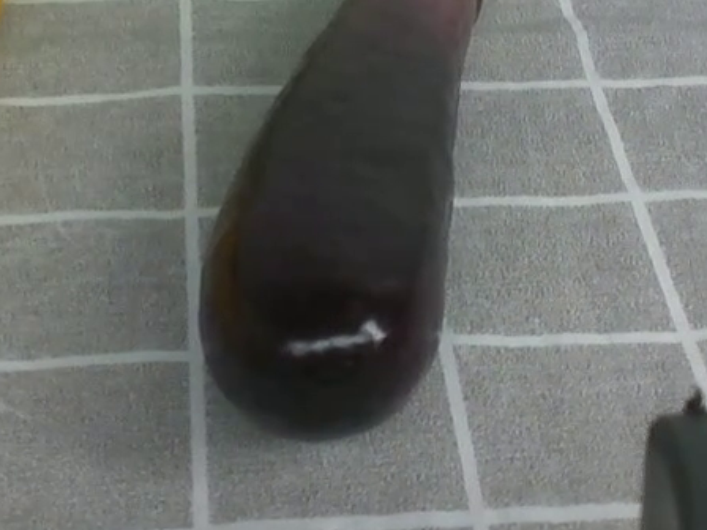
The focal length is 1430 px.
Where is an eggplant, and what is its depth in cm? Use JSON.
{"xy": [325, 261], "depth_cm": 23.5}
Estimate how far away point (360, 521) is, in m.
0.247
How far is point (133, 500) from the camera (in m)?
0.249
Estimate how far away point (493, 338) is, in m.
0.279
